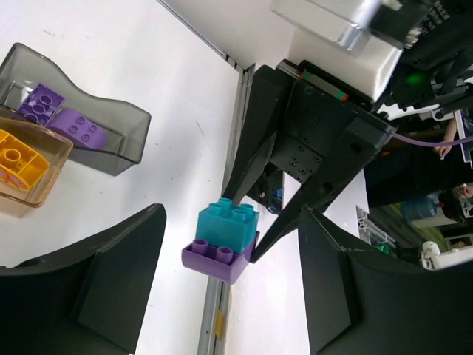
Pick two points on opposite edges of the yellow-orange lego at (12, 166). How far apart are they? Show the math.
Real size ≈ 4.3 cm
Opposite edges: (3, 181), (27, 145)
Size in pixels = √((27 − 3)² + (181 − 145)²) = 43 px
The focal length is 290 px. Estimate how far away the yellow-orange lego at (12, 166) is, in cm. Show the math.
Distance from the camera = focal length × real size ÷ size in pixels = 290 × 4.3 ÷ 43 = 29.0 cm
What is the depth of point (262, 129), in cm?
18.7
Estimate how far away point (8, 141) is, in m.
0.284
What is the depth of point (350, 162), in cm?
16.2
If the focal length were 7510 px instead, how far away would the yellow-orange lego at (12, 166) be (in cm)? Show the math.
Distance from the camera = focal length × real size ÷ size in pixels = 7510 × 4.3 ÷ 43 = 751.0 cm
